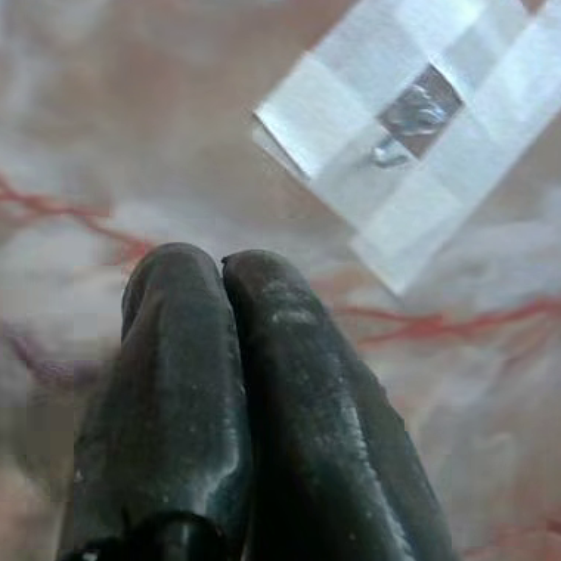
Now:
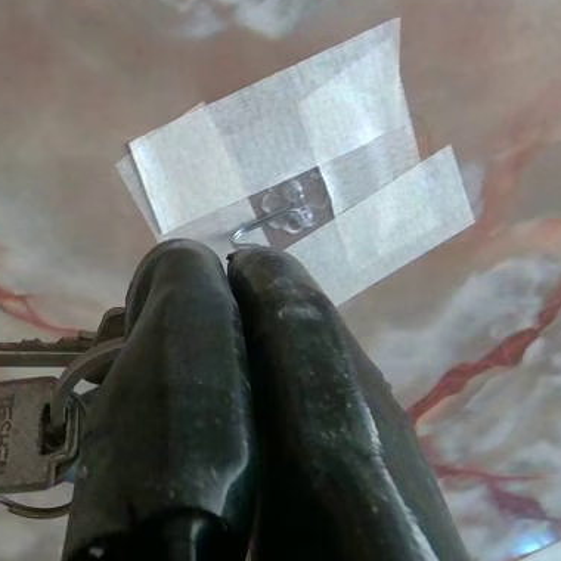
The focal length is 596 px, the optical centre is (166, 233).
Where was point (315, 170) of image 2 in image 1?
[430, 68]
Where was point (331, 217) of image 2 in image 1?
[461, 105]
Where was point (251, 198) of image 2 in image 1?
[379, 117]
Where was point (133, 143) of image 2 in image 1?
[259, 111]
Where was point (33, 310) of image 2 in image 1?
hidden
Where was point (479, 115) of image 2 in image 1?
out of view
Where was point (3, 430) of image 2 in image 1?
hidden
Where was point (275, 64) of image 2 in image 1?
out of view
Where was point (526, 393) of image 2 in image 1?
out of view
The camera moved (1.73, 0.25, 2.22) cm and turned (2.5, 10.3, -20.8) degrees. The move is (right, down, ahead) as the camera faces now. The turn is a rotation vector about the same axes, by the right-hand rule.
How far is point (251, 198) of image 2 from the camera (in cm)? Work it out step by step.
Same point in image 1: (379, 117)
Lens distortion: small
Without the rotation = (379, 117) rotated by (-2.5, -10.3, 20.8) degrees = (287, 208)
Parallax in x = 287 - 251 = 36 px
Pixels from centre = 287 - 166 = 121 px
Depth = (focal length * move right - pixels from centre * move ahead) / parallax = (596 * 1.73 - 121 * 2.22) / 36 = (1031.08 - 268.62) / 36 = 762.46 / 36 = 21.2 cm
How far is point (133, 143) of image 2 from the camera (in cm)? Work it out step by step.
Same point in image 1: (259, 111)
Lens distortion: small
Without the rotation = (259, 111) rotated by (-2.5, -10.3, 20.8) degrees = (185, 160)
Parallax in x = 185 - 133 = 52 px
Pixels from centre = 185 - 166 = 19 px
Depth = (focal length * move right - pixels from centre * move ahead) / parallax = (596 * 1.73 - 19 * 2.22) / 52 = (1031.08 - 42.18) / 52 = 988.9 / 52 = 19.0 cm
